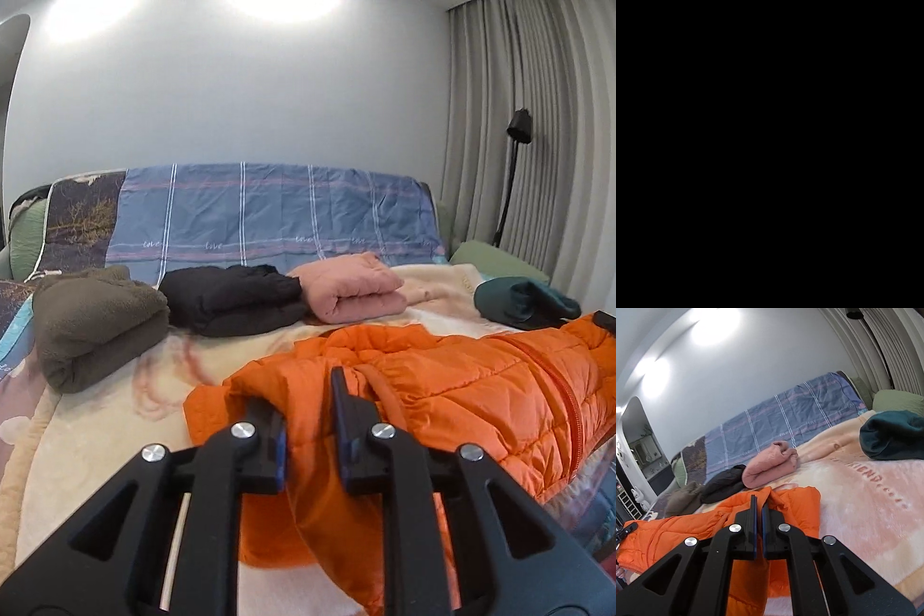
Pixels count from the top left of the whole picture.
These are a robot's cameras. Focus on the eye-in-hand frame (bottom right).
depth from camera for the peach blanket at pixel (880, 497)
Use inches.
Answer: 9.2 in.
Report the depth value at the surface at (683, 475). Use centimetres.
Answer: 163.4 cm.
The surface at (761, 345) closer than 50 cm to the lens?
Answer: No.
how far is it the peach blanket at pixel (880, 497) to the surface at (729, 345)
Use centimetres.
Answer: 186.6 cm.
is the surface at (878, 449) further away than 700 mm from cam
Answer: No.
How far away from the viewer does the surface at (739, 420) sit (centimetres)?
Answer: 136.9 cm.
